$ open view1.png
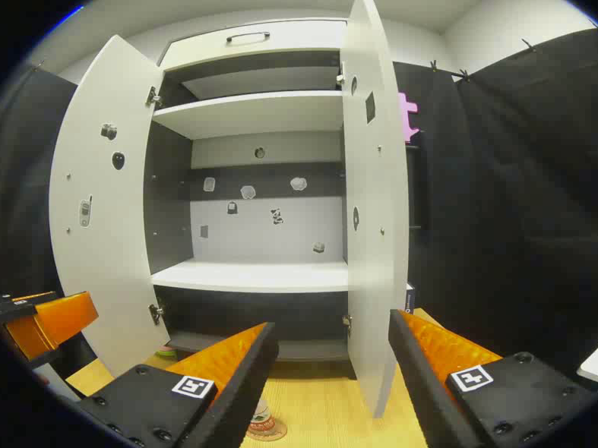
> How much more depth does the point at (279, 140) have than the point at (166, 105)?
Roughly 221 mm.
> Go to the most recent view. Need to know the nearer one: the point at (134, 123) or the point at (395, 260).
The point at (395, 260) is nearer the lens.
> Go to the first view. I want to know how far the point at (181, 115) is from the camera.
Maybe 524 mm.
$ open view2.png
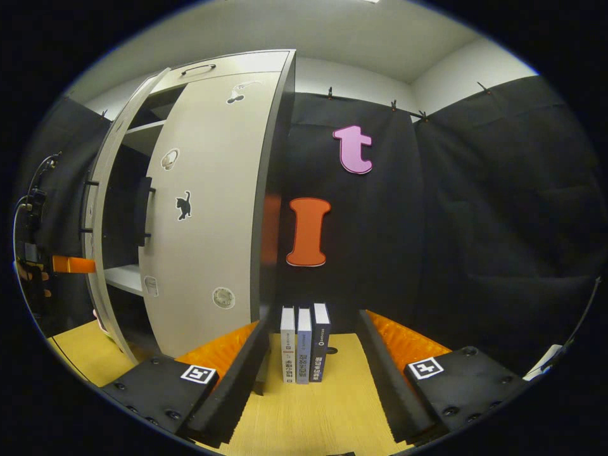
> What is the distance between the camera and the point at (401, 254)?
Estimated at 835 mm.
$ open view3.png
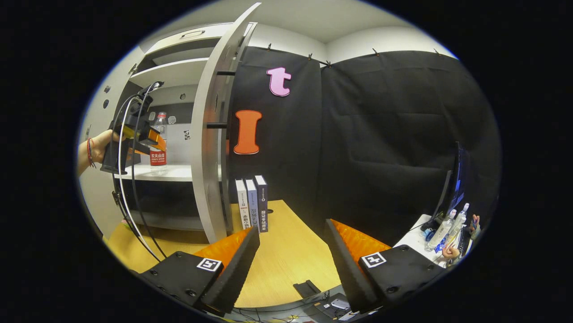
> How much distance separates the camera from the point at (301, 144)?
The point at (301, 144) sits about 992 mm away.
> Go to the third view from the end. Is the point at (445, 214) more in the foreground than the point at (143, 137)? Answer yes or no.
No
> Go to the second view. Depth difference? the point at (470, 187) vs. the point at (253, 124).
Approximately 311 mm.
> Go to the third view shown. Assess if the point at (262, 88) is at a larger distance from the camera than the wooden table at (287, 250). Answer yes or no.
Yes
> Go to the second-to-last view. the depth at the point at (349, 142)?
Approximately 872 mm.
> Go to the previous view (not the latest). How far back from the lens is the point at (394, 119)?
Somewhere near 904 mm.
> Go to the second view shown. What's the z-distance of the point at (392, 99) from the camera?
The point at (392, 99) sits about 952 mm away.
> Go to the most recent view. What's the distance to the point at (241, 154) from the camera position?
The camera is 843 mm from the point at (241, 154).
